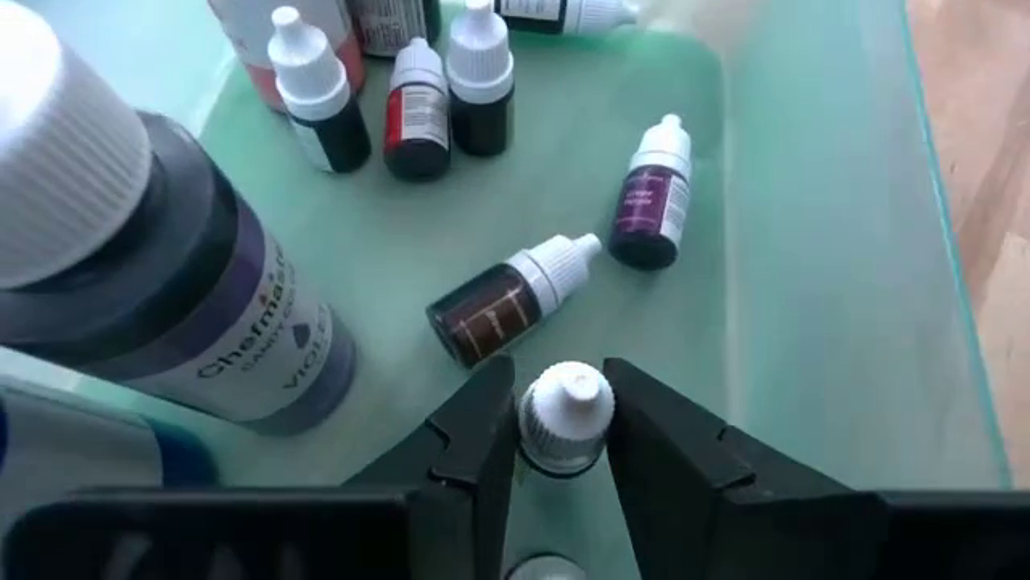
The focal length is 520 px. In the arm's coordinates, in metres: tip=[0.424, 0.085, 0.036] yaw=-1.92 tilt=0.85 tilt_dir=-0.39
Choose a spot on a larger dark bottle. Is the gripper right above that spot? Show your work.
Larger dark bottle: at (177, 274)
Going straight down, the gripper lands at: (552, 423)
Offset right in the image ≈ -0.060 m
Offset up in the image ≈ 0.001 m
Image right, in the arm's axes = (cos(yaw), sin(yaw)) = (cos(-1.92), sin(-1.92)) = (-0.342, -0.940)
Image up, in the arm's axes = (-sin(yaw), cos(yaw)) = (0.940, -0.342)
Move = offset right × image right + offset up × image up = -0.060 × (-0.342, -0.940) + 0.001 × (0.940, -0.342) = (0.021, 0.056) m
New position = tip + move = (0.424, 0.085) + (0.021, 0.056) = (0.445, 0.141) m
Distance to move = √(0.021² + 0.056²) = 0.060 m
Lined up (within 0.02 m)? 0.060 ≥ 0.02, so no
